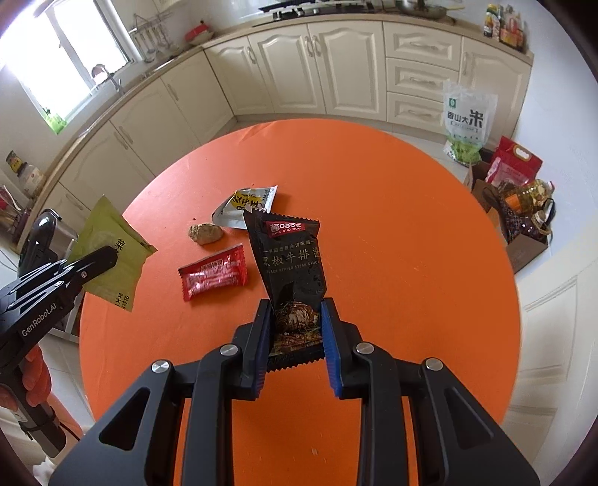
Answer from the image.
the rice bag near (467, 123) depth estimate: 0.802 m.
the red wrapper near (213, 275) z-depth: 0.202 m.
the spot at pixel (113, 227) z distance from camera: 0.139 m.
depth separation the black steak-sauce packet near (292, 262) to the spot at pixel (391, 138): 0.130 m.
